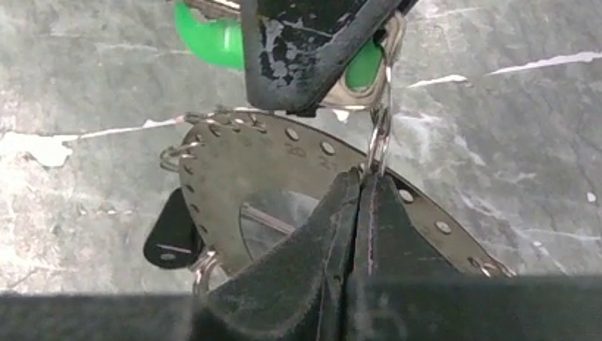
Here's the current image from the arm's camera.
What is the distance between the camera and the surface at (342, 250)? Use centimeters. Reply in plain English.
From where the picture was taken, the surface at (342, 250) is about 9.9 centimetres away.
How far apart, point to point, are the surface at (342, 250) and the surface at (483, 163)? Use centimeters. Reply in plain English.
From the surface at (342, 250) to the surface at (483, 163) it is 20.3 centimetres.
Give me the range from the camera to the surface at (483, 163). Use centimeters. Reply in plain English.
The distance from the camera to the surface at (483, 163) is 28.6 centimetres.
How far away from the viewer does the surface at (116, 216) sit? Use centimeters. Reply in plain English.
The picture puts the surface at (116, 216) at a depth of 28.0 centimetres.
